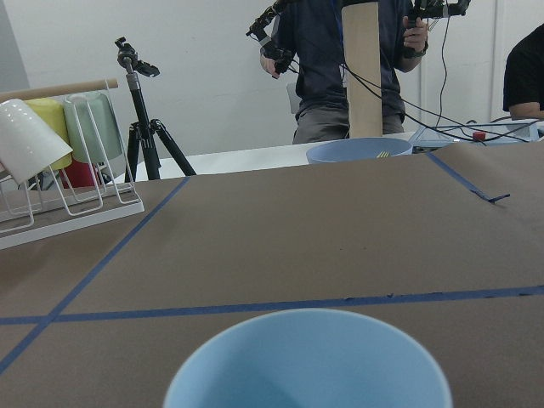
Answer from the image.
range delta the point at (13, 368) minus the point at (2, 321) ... -6 centimeters
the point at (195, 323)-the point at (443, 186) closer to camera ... the point at (195, 323)
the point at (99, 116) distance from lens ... 52 centimeters
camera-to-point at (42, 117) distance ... 49 centimeters
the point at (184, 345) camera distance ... 26 centimeters
